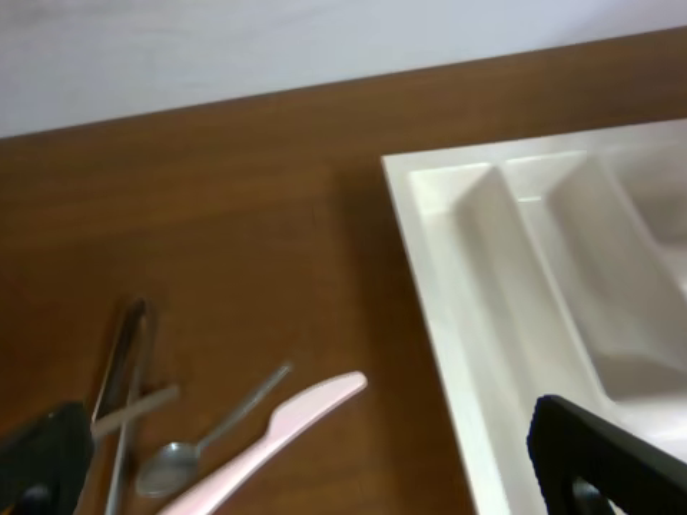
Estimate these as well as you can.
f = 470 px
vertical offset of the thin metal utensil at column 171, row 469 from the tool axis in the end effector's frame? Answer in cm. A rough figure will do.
Down by 20 cm.
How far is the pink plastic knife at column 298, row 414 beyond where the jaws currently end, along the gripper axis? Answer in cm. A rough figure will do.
18 cm.
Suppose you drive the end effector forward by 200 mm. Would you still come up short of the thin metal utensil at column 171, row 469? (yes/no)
No.
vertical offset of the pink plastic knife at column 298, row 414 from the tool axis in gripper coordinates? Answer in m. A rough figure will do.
Down by 0.17 m.
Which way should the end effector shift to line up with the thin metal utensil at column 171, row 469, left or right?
Left.
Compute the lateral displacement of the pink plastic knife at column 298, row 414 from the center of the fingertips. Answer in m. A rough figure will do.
Left by 0.01 m.
